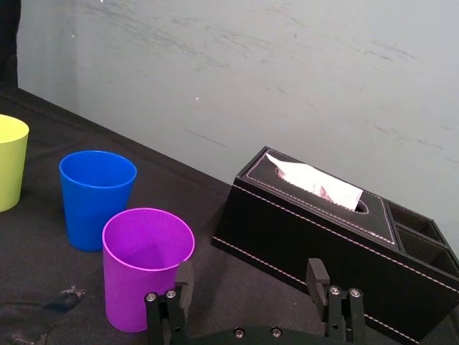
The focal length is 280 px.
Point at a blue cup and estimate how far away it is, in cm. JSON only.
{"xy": [97, 198], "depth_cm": 23.2}
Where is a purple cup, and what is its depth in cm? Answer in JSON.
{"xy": [143, 272], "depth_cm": 17.3}
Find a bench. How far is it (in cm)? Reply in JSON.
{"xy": [43, 287], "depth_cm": 22.7}
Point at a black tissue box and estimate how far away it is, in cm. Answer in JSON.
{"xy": [308, 230], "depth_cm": 28.2}
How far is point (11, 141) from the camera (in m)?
0.244
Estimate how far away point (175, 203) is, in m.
0.379
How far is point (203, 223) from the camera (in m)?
0.362
